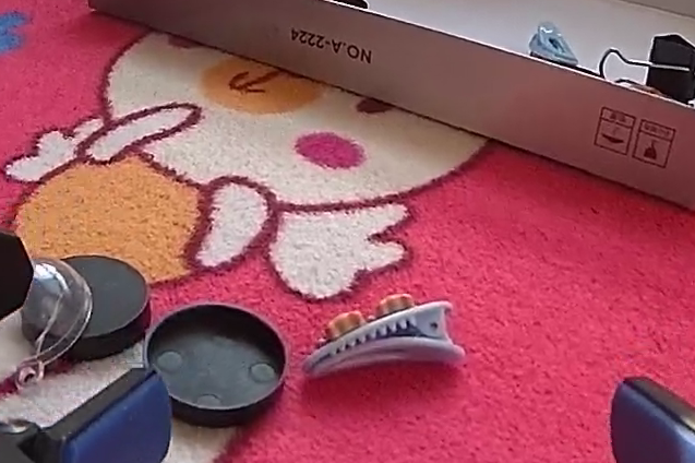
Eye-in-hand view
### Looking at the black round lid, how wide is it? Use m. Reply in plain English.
0.031 meters or so.

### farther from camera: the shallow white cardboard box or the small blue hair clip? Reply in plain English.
The shallow white cardboard box is the farther one.

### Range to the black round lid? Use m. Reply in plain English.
Roughly 0.176 meters.

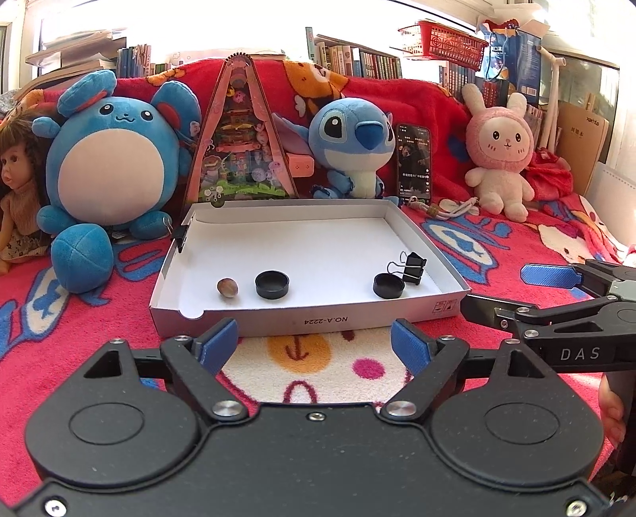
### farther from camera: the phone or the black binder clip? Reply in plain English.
The phone is the farther one.

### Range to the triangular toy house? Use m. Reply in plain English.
Roughly 0.394 meters.

